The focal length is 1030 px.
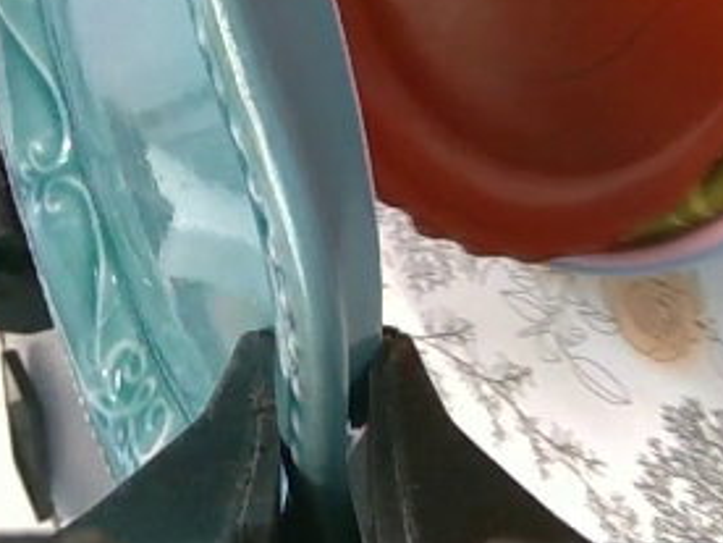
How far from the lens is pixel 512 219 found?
21.6cm

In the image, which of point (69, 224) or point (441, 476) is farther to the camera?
point (69, 224)

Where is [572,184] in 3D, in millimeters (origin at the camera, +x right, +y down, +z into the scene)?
(42, -18, 208)

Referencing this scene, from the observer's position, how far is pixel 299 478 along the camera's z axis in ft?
0.377

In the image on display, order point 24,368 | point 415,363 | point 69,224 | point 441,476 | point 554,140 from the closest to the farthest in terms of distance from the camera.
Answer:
point 441,476, point 415,363, point 554,140, point 69,224, point 24,368

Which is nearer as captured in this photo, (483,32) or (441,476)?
(441,476)

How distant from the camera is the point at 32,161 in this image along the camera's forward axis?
0.249 metres

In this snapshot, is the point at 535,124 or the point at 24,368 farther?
the point at 24,368

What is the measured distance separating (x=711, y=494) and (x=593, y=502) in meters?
0.043

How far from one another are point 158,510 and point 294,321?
34 mm

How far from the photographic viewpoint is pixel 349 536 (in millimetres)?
116

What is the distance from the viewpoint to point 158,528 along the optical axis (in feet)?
0.262

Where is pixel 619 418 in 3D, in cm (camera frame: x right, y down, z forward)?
(6.5, 3.7, 26.5)

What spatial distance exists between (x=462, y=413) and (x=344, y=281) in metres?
0.214

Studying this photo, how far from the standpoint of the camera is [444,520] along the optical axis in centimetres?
8.2

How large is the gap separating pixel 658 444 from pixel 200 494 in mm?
188

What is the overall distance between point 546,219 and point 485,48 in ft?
0.145

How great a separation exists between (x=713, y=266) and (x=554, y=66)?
0.058 meters

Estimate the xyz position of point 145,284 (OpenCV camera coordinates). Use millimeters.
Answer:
(-48, 3, 228)

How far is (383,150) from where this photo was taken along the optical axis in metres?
0.252

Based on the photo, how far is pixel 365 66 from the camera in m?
0.261

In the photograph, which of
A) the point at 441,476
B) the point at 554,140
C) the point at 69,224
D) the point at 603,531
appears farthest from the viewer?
the point at 603,531

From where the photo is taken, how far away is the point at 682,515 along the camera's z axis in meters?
0.253
